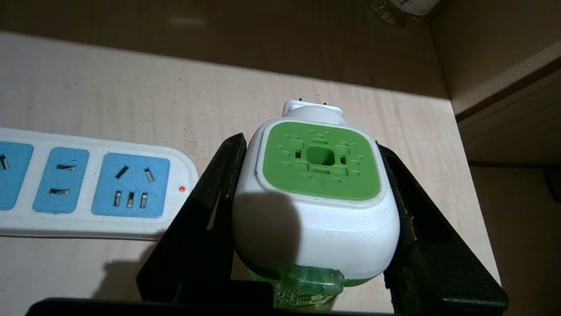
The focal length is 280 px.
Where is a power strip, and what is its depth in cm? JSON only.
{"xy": [87, 188], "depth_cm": 15.2}
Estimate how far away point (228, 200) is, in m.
0.087
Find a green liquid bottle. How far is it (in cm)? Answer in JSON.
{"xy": [302, 287], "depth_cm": 7.2}
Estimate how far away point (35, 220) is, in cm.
14.0
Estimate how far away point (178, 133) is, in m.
0.206
